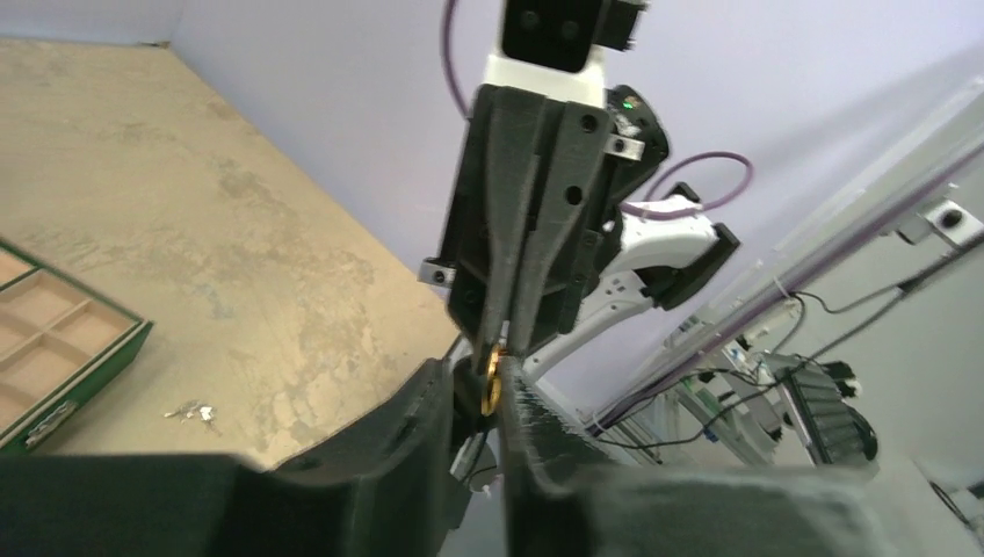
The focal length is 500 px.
Is the green jewelry box at pixel [73, 337] further left than the gripper is? yep
How far is the green jewelry box at pixel [73, 337] in front of your fingers, counting only the gripper's forward direction? Reply in plain English. 16.1 centimetres in the pointing direction.
